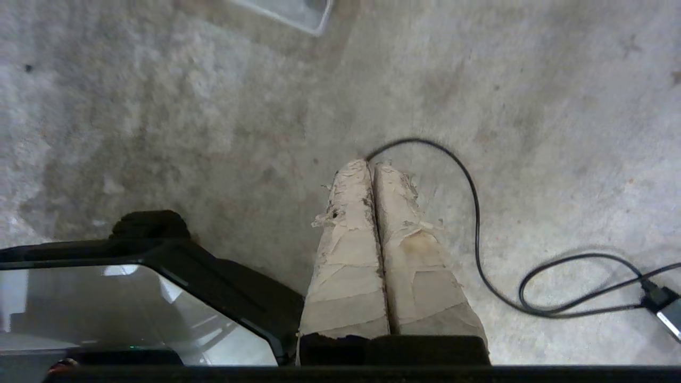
How far off is point (x=658, y=167) from point (x=422, y=40)?
Options: 25.9 cm | 42.5 cm
42.5 cm
How far away does point (x=111, y=204) sit from the point where this was shot?
Options: 29.1 cm | 58.6 cm | 14.5 cm
58.6 cm
Quick one: depth of point (x=658, y=167)?
Options: 53.0 cm | 25.6 cm | 36.9 cm
53.0 cm
Tell me which of point (x=422, y=40) and point (x=209, y=257) is more distant from the lens.
Options: point (x=209, y=257) | point (x=422, y=40)
point (x=422, y=40)
For this image, determine the depth of point (x=149, y=52).
Options: 53.2 cm | 103.1 cm
53.2 cm
